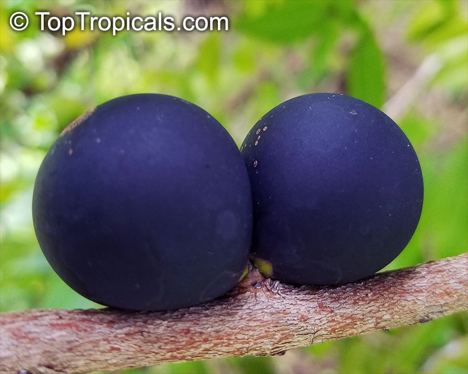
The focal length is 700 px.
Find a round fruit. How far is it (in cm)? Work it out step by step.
Pixel: (145, 205)
Edges: (48, 153), (246, 260)
Apparent span = sqrt((246 - 48)**2 + (260 - 153)**2) = 225 px
Real span ~ 2.8 cm
Distance = focal length * real span / apparent span = 700 * 2.8 / 225 = 8.7 cm
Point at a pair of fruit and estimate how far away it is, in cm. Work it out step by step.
Pixel: (213, 206)
Edges: (33, 212), (419, 184)
Apparent span = sqrt((419 - 33)**2 + (212 - 184)**2) = 387 px
Real span ~ 5.0 cm
Distance = focal length * real span / apparent span = 700 * 5.0 / 387 = 9.0 cm
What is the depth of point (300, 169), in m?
0.092
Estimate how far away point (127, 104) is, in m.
0.090
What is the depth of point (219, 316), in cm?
9.7
